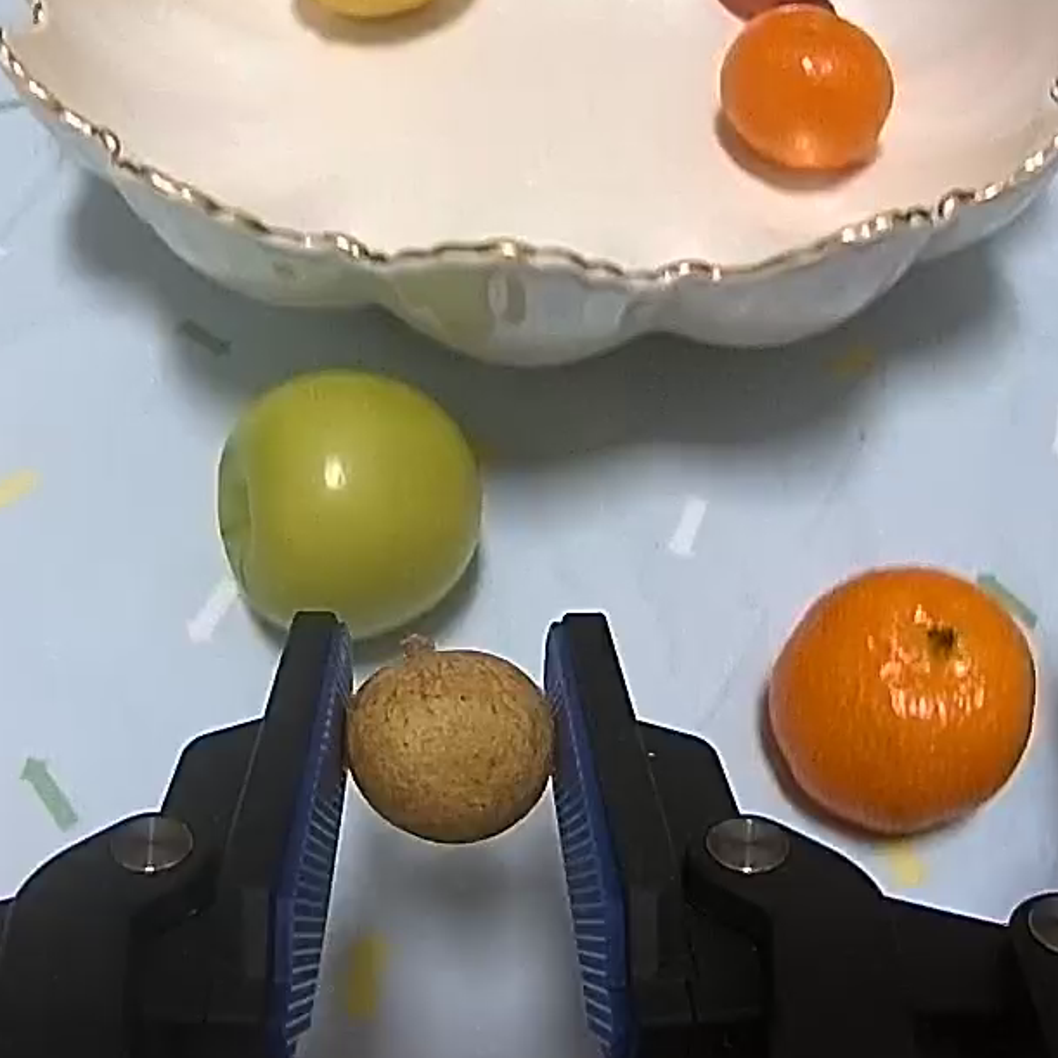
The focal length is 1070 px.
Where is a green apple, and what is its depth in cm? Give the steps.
Location: (348, 483)
Opposite edges: (219, 503), (480, 503)
Size in the image = 480 − 219 = 261 px
Actual size ≈ 4.5 cm
Depth = focal length × actual size / size in the image = 1070 × 4.5 / 261 = 18.4 cm
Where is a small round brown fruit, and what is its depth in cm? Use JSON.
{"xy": [444, 733], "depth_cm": 10.3}
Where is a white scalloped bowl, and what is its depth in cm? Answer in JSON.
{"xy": [511, 170], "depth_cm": 26.8}
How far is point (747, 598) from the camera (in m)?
0.201
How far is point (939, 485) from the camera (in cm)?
21.3
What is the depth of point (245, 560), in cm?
17.7
